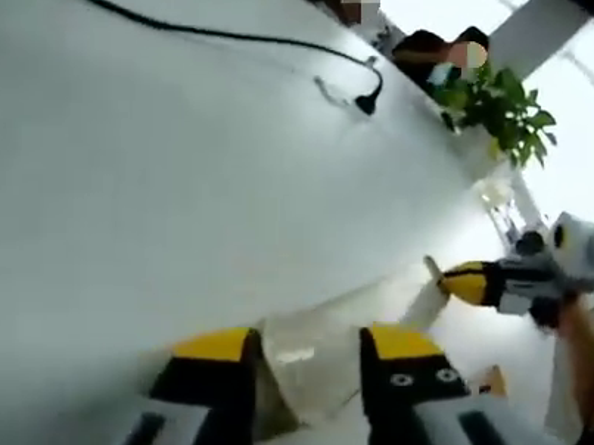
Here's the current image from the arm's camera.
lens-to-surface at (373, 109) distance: 42.1 cm
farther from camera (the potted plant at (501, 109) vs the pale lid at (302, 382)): The potted plant
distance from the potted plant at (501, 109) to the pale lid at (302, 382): 94.9 cm
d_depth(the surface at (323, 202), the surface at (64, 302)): 14.6 cm
